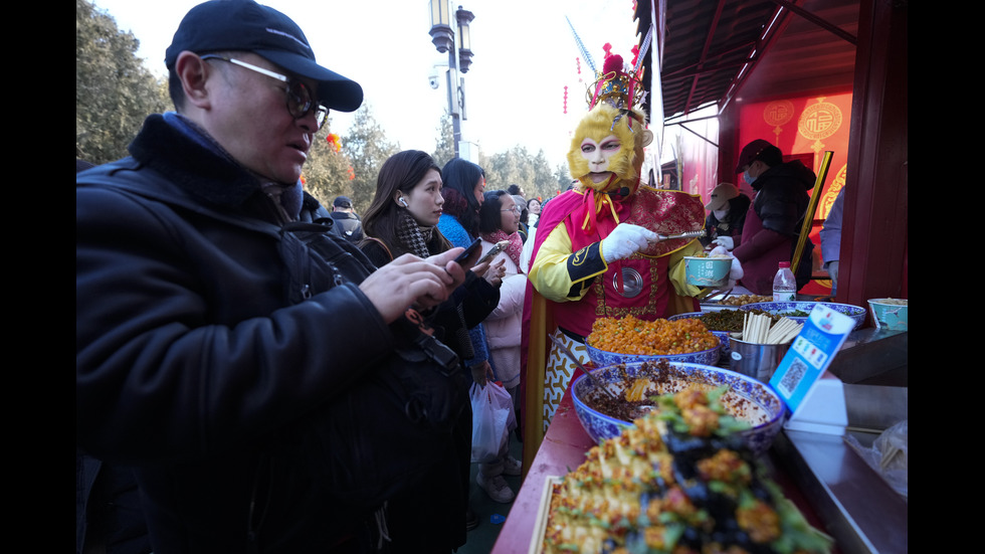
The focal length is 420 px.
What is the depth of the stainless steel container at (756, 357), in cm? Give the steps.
Endpoints: (729, 342), (791, 342)
Physical size ≈ 21.7 cm
Size in pixels = 791 − 729 = 62 px
Depth = focal length × physical size ÷ size in pixels = 420 × 21.7 ÷ 62 = 147.0 cm
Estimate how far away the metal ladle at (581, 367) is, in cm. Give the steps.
Endpoints: (551, 333), (613, 400)
Physical size ≈ 29.5 cm
Size in pixels = √((613 − 551)² + (400 − 333)²) = 91 px
Depth = focal length × physical size ÷ size in pixels = 420 × 29.5 ÷ 91 = 136.2 cm
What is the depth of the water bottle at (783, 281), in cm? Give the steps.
Endpoints: (784, 261), (784, 301)
Physical size ≈ 25.7 cm
Size in pixels = 301 − 261 = 40 px
Depth = focal length × physical size ÷ size in pixels = 420 × 25.7 ÷ 40 = 269.9 cm
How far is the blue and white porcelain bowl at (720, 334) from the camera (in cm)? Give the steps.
Endpoints: (669, 319), (742, 319)
Physical size ≈ 31.7 cm
Size in pixels = 742 − 669 = 73 px
Depth = focal length × physical size ÷ size in pixels = 420 × 31.7 ÷ 73 = 182.4 cm
